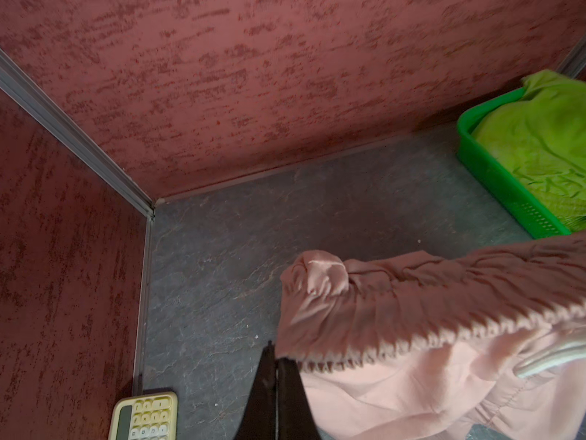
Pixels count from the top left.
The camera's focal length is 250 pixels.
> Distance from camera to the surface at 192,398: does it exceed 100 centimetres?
nope
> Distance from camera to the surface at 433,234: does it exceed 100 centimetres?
nope
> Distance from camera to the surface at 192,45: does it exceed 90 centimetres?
nope
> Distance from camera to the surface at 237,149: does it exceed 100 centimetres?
nope
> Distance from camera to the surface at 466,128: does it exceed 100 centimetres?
nope
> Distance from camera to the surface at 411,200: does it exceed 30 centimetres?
yep
